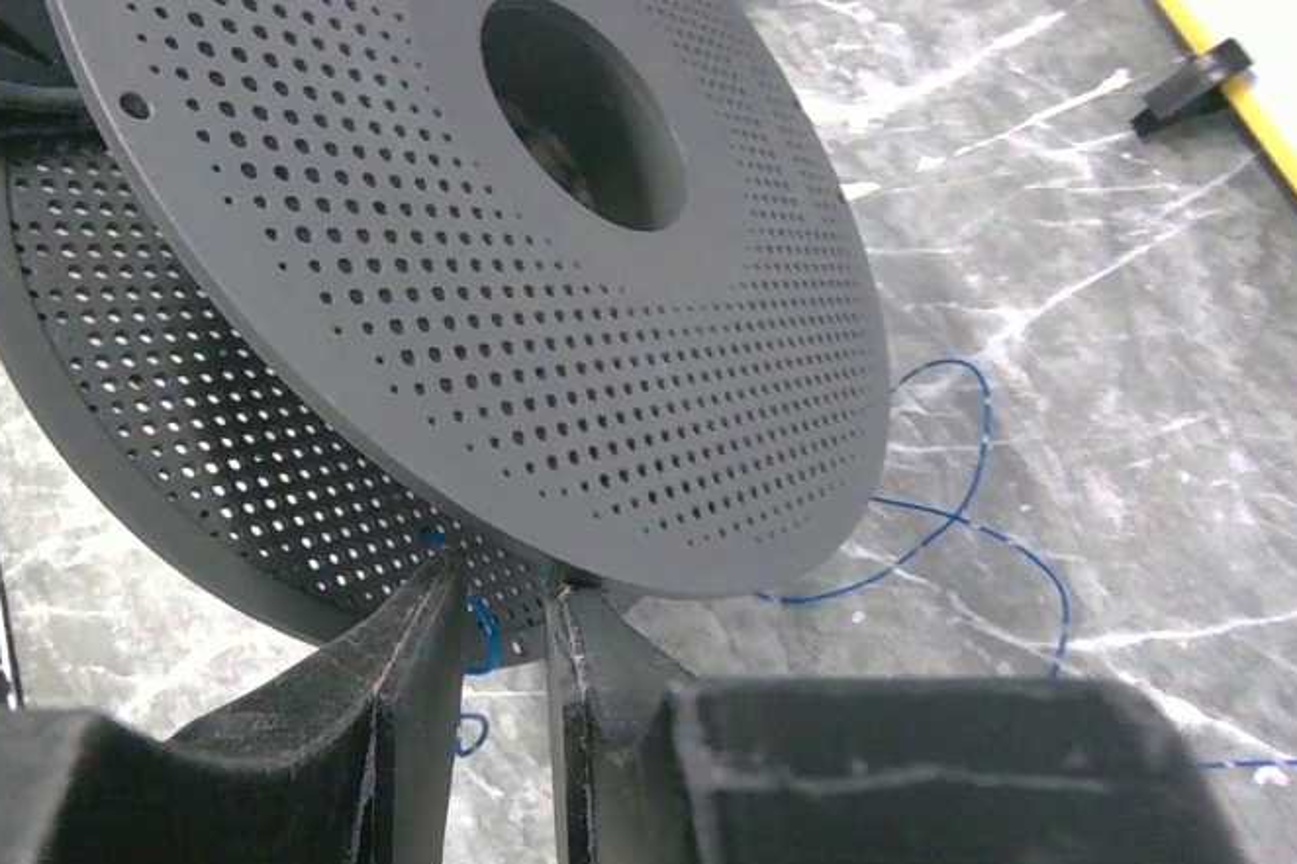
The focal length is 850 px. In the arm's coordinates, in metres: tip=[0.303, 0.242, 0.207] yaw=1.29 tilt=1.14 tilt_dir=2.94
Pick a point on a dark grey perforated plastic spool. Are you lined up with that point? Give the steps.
Dark grey perforated plastic spool: pixel (606, 381)
Going straight down, the gripper lands at: (505, 572)
Offset right in the image ≈ 0.020 m
Offset up in the image ≈ 0.030 m
Image right, in the arm's axes = (cos(yaw), sin(yaw)) = (cos(1.29), sin(1.29)) = (0.277, 0.961)
Image up, in the arm's axes = (-sin(yaw), cos(yaw)) = (-0.961, 0.277)
Move = offset right × image right + offset up × image up = 0.020 × (0.277, 0.961) + 0.030 × (-0.961, 0.277) = (-0.023, 0.028) m
Target = tip + move = (0.303, 0.242) + (-0.023, 0.028) = (0.280, 0.270) m
Length of the move = √((-0.023)² + 0.028²) = 0.036 m
Lined up (within 0.02 m)? 0.036 ≥ 0.02, so no
